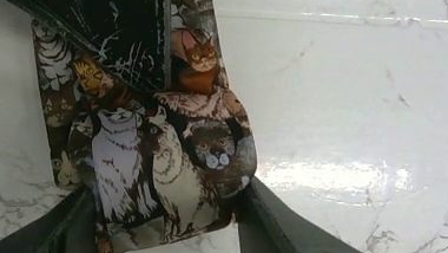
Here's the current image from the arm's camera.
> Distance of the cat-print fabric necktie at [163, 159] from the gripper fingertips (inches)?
It's 0.8 inches.
